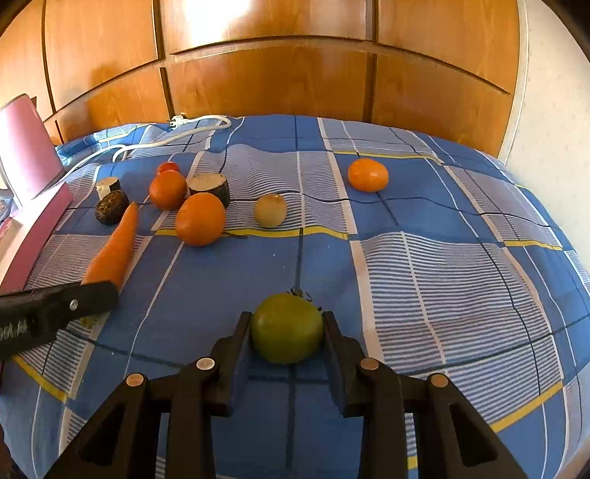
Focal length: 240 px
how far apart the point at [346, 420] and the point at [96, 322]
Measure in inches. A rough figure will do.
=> 6 inches
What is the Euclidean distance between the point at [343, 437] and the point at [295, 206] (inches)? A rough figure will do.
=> 7 inches
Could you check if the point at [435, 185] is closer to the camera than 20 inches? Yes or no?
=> yes
